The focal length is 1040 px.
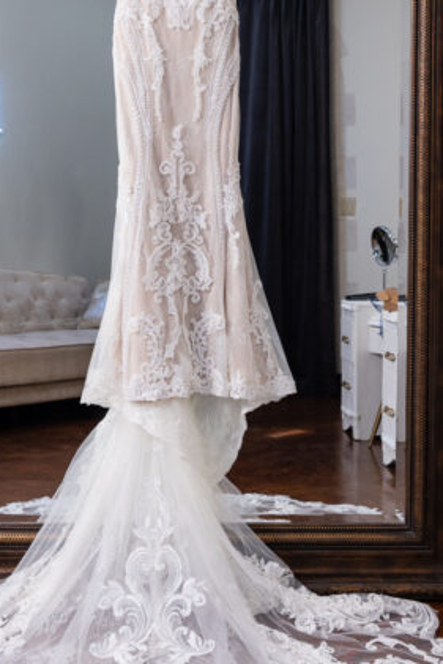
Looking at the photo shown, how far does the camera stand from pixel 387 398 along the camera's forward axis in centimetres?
276

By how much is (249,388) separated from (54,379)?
1.72 ft

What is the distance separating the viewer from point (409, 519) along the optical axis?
9.12 feet

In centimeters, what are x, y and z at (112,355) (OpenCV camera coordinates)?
(-25, 5, 240)

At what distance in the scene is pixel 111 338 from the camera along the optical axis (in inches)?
95.0

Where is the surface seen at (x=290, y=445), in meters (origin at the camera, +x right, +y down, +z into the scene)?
(0.17, 0.28, 2.71)

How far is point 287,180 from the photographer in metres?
2.57

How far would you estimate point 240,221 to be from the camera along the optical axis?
2426 mm

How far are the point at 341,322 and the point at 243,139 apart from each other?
54cm

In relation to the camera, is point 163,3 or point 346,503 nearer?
point 163,3

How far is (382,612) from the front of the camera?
8.72 ft

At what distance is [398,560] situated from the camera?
278 centimetres

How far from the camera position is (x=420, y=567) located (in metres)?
2.78

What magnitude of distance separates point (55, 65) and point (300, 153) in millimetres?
644

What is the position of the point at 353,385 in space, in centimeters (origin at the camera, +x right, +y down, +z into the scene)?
(34, 13, 273)

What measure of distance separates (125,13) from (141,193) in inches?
16.5

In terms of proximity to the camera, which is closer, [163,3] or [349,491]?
[163,3]

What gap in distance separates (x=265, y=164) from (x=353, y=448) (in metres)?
0.78

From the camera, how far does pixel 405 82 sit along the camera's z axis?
2633 millimetres

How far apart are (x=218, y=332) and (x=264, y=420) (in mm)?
310
